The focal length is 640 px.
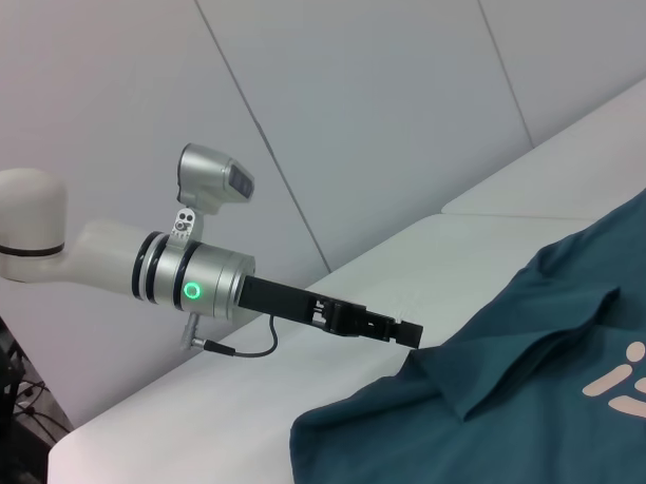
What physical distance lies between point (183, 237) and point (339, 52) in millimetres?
515

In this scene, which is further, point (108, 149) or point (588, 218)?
point (108, 149)

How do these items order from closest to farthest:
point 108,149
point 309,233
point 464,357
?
point 464,357
point 108,149
point 309,233

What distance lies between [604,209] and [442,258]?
17.8 cm

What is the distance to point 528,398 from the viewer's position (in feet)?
1.351

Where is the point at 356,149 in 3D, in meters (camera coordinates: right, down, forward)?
(0.048, -0.135, 0.928)

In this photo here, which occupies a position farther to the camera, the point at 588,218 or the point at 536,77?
the point at 536,77

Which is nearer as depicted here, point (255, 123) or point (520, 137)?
point (255, 123)

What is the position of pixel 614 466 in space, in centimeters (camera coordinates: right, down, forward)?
(15.0, 11.6, 33.2)

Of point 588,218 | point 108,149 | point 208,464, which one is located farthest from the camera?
point 108,149

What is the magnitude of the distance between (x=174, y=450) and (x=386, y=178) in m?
0.510

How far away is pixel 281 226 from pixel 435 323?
369 mm

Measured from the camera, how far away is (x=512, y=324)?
0.491m

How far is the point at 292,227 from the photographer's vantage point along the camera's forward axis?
915 millimetres

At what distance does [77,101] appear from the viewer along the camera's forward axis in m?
0.782

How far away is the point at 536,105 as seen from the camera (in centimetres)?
101.5

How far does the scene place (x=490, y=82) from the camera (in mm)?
981

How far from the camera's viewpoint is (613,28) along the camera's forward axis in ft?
3.410

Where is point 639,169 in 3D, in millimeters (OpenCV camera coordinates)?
(345, -80, 704)

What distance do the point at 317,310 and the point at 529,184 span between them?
0.483 meters

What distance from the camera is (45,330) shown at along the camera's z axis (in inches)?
31.74

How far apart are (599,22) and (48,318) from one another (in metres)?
0.927

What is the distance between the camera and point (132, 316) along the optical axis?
0.844m
